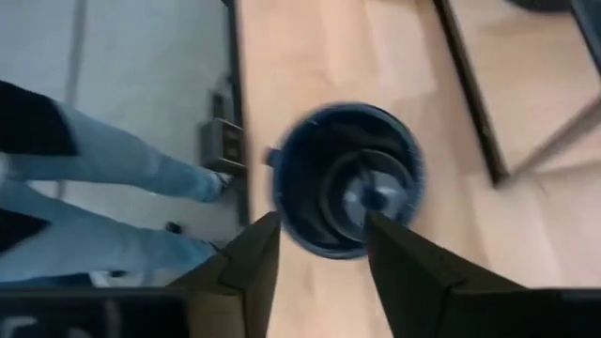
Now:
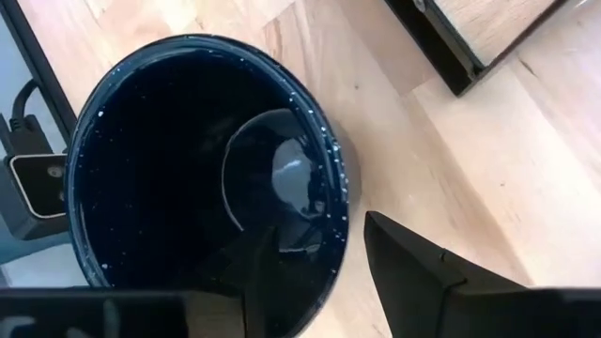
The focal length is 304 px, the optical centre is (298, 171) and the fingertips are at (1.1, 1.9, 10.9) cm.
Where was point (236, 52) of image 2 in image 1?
[389, 119]
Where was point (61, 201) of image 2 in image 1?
[232, 154]
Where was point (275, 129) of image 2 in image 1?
[374, 162]
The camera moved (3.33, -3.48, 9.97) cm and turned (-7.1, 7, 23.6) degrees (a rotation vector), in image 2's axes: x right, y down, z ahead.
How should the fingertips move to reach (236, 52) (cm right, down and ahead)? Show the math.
Same point in image 1: (389, 119)
Lens distortion: small
With the camera's turn undone = (389, 119) rotated by (7.1, -7, -23.6) degrees = (317, 57)
Parallax in x = 317 − 236 = 81 px
Pixels from centre = 317 − 298 = 19 px
Depth = (focal length × move right − pixels from centre × move ahead) ÷ parallax = (304 × 3.33 − 19 × 9.97) ÷ 81 = (1012.32 − 189.43) ÷ 81 = 822.89 ÷ 81 = 10.2 cm
Right of the camera = (x − centre x) × depth ÷ focal length = (236 − 298) × 10.2 ÷ 304 = -2.1 cm
Down from the camera = (y − centre y) × depth ÷ focal length = (52 − 171) × 10.2 ÷ 304 = -4.0 cm
Offset = (right, down, depth) − fingertips = (-2.1, -4.0, 10.2) − (1.1, 1.9, 10.9) = (-3.2, -5.9, -0.7) cm
Between the fingers? no
